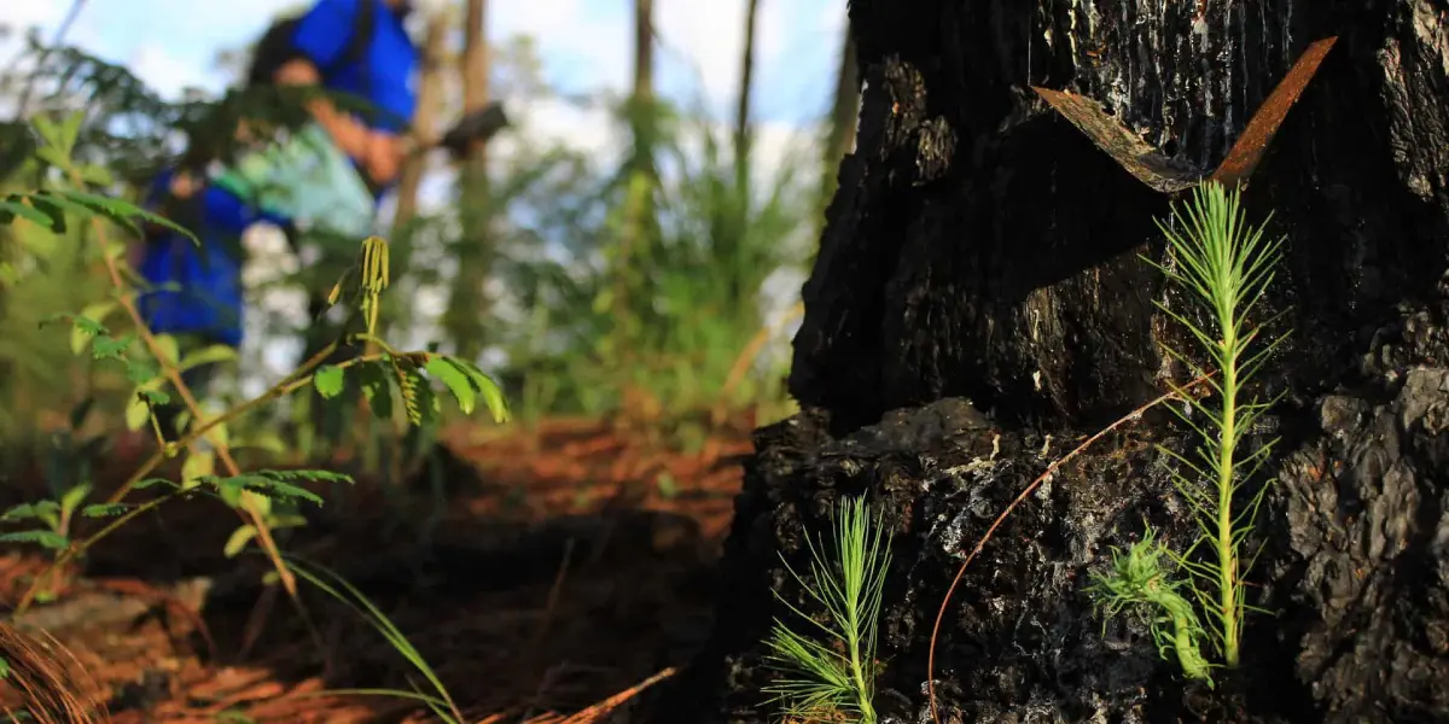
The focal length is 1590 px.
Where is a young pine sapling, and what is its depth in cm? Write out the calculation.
Pixel: (1222, 426)
Opposite edges: (1187, 673), (1234, 191)
Size in pixels = √((1234 − 1187)² + (673 − 191)²) = 484 px
Physical size ≈ 20.9 cm
Distance from the camera = focal length × physical size / size in pixels = 1590 × 20.9 / 484 = 68.7 cm
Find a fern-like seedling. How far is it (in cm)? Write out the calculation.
Pixel: (1154, 600)
Opposite edges: (1113, 548), (1211, 685)
Size in pixels = √((1211 − 1113)² + (685 − 548)²) = 168 px
Physical size ≈ 7.2 cm
Distance from the camera = focal length × physical size / size in pixels = 1590 × 7.2 / 168 = 68.1 cm
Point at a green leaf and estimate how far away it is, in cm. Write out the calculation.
Pixel: (123, 211)
Opposite edges: (57, 191), (201, 241)
Size in pixels = √((201 − 57)² + (241 − 191)²) = 152 px
Physical size ≈ 8.3 cm
Distance from the camera = focal length × physical size / size in pixels = 1590 × 8.3 / 152 = 86.8 cm
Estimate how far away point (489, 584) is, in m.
1.21
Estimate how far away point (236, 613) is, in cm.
116.3
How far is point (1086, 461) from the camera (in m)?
0.77
